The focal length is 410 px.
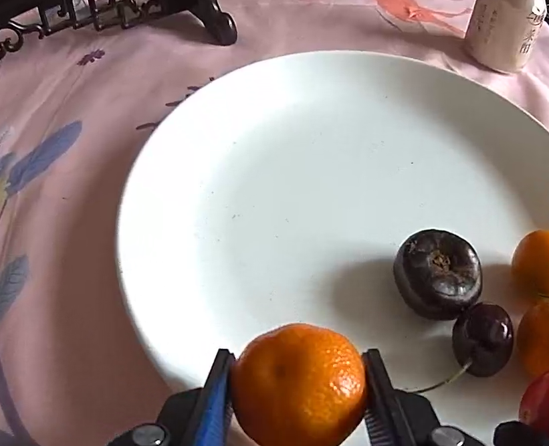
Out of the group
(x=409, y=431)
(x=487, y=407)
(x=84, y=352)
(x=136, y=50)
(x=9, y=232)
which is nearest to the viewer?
(x=409, y=431)

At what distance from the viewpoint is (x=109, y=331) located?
0.563 feet

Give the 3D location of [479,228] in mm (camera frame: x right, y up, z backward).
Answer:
(112, -1, -206)

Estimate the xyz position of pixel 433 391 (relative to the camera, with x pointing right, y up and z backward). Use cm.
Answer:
(6.6, -7.0, -15.2)

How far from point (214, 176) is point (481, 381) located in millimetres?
165

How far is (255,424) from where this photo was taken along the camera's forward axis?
0.10 metres

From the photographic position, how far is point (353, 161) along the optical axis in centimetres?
23.3

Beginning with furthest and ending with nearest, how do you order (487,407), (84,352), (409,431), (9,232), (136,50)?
(136,50), (9,232), (84,352), (487,407), (409,431)

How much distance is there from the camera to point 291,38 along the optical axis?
34.1 cm

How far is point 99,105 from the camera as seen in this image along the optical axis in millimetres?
273

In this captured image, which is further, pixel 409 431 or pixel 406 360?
pixel 406 360

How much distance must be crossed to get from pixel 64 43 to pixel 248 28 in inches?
7.49

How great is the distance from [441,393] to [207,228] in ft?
0.43

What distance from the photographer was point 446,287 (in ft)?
0.52

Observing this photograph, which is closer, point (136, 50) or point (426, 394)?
point (426, 394)

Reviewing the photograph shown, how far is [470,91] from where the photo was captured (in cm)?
24.3

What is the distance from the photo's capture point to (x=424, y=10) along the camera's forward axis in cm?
39.9

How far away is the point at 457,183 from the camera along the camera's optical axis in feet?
0.74

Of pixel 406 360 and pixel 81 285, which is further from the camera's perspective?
pixel 81 285

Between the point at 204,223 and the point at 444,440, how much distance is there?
0.503 ft

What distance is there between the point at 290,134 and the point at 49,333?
17.2cm

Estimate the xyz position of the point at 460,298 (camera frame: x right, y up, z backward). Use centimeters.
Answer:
(7.7, -3.0, -15.6)

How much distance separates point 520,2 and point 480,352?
29.8 cm
